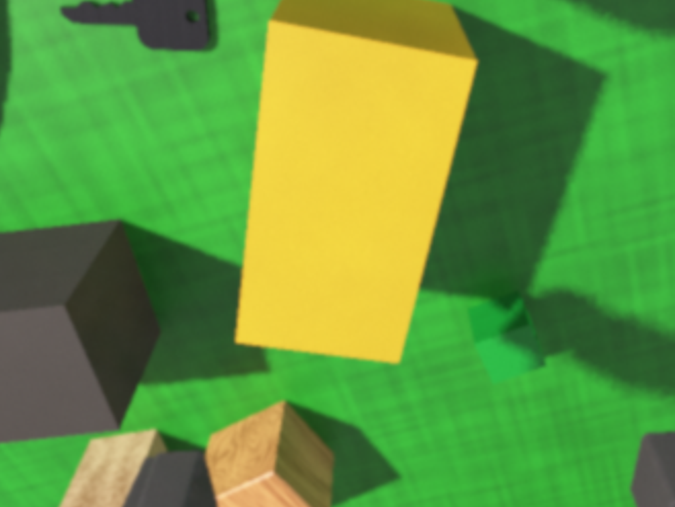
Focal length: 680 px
1. Is the distance from the camera to the key at (154, 13) greater than the distance to the block at (349, 165)?
Yes.
2. Is the distance from the camera to the spot at (427, 161) greater than the distance to the cube at (505, 337)?
No.
3. Is the distance from the camera to the spot at (427, 317) greater than the distance to the spot at (374, 93)?
Yes.
4. Is the distance from the camera to the spot at (208, 167) greater than the distance to the spot at (442, 177)?
Yes.
